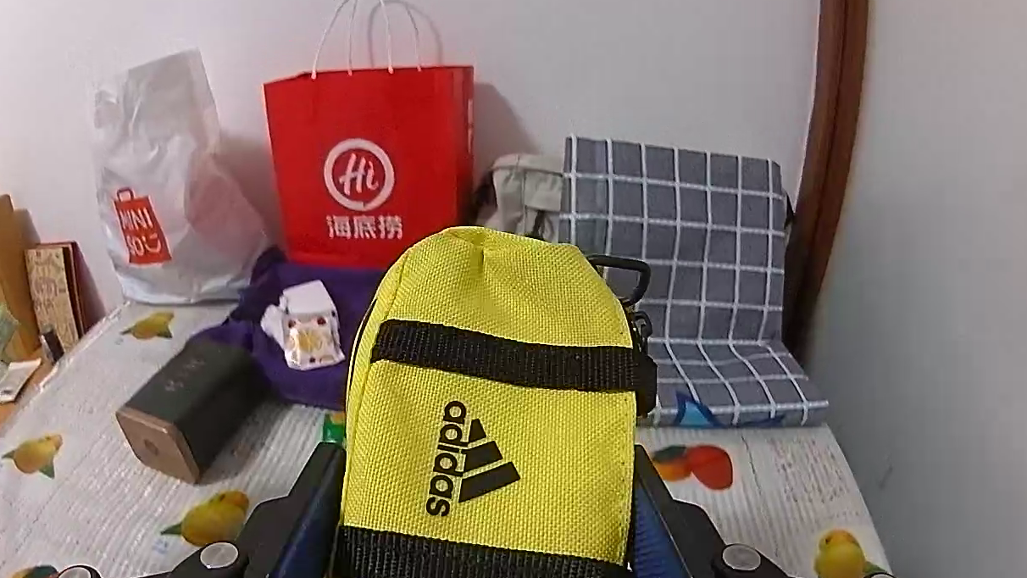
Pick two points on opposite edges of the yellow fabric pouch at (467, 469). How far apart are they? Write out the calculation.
Physical span ≈ 5.6 cm
Opposite edges: (347, 449), (631, 497)
Span in the image = √((631 − 347)² + (497 − 449)²) = 288 px
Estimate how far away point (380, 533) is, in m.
0.09
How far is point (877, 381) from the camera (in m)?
0.51
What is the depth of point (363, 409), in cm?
10.1
